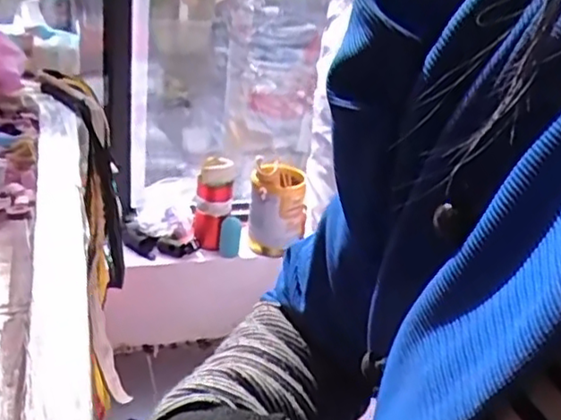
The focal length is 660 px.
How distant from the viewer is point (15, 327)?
1.591ft

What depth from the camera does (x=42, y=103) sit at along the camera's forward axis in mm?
819

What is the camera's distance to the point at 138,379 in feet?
4.851

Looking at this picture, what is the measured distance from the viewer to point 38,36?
41.22 inches

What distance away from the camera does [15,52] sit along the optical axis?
832 millimetres

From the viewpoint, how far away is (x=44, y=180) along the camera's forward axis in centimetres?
65.0

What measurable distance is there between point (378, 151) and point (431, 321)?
67 millimetres

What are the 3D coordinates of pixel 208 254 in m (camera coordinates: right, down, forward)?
(-0.162, 0.100, 1.496)

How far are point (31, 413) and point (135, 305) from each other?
3.415 feet

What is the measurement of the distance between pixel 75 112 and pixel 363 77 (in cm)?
64.5

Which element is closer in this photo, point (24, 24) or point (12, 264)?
point (12, 264)

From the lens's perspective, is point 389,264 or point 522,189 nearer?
point 522,189

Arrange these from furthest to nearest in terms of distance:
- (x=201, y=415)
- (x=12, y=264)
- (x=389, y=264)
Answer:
(x=12, y=264), (x=201, y=415), (x=389, y=264)

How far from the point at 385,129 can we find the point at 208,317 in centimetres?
136.0

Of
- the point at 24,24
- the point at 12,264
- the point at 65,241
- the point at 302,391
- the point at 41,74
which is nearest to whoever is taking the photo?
the point at 302,391

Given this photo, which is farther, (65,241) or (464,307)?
(65,241)

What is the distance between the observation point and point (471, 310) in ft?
0.644

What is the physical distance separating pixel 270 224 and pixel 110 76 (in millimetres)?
481

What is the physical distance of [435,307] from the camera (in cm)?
20.6

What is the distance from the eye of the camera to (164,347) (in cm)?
151.7

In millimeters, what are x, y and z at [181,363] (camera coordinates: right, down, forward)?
(-231, 357, 1536)

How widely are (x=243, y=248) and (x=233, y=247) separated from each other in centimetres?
3.9

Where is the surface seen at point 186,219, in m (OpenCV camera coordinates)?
(-0.217, 0.022, 1.523)
